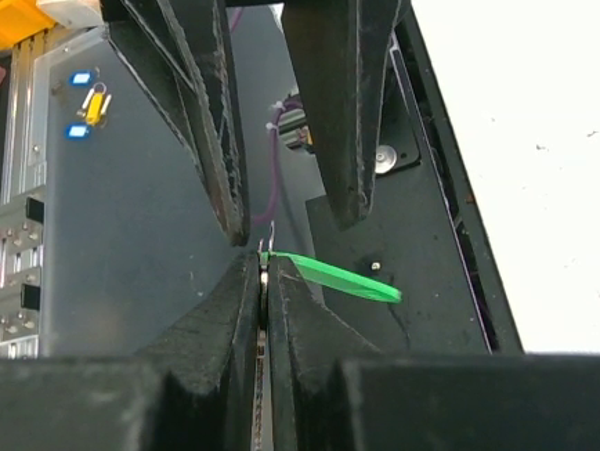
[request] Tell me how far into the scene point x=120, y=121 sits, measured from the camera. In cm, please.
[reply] 71.1 cm.
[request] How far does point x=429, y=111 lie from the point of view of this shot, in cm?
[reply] 54.5 cm from the camera.
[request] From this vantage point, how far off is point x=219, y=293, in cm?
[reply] Point x=219, y=293 sits about 11.1 cm away.
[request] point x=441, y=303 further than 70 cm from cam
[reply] No.
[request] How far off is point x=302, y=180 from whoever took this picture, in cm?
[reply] Point x=302, y=180 sits about 57.9 cm away.
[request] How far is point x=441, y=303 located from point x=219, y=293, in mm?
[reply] 402 mm
